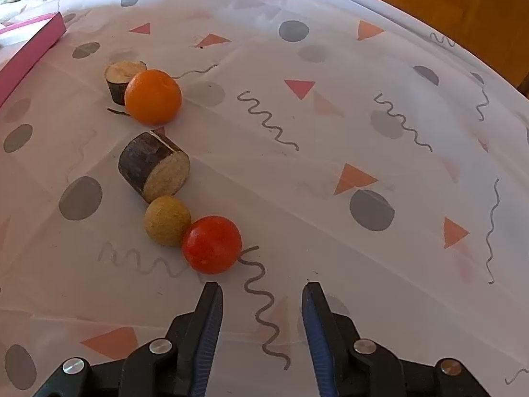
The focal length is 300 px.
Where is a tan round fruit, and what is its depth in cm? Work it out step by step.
Position in the image: (168, 220)
Opposite edges: (155, 243), (177, 198)
Size in pixels = √((177 - 155)² + (243 - 198)²) = 50 px
Actual size ≈ 2.6 cm
Depth = focal length × actual size / size in pixels = 300 × 2.6 / 50 = 15.6 cm
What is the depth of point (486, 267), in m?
0.17
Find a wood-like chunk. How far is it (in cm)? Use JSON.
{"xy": [153, 173], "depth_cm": 14.5}
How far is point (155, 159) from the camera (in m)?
0.14
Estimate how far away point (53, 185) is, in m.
0.16
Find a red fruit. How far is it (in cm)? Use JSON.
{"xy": [212, 244], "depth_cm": 13.9}
